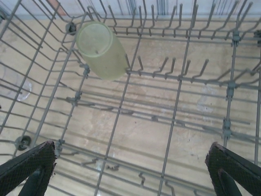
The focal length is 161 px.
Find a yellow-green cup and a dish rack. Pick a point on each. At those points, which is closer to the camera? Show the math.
Yellow-green cup: pixel (99, 50), depth: about 24.1 cm
Dish rack: pixel (179, 79), depth: about 33.5 cm
Comparison: 24.1 < 33.5
Closer to the camera: yellow-green cup
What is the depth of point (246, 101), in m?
0.307
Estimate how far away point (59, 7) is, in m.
0.519
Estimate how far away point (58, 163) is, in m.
0.359
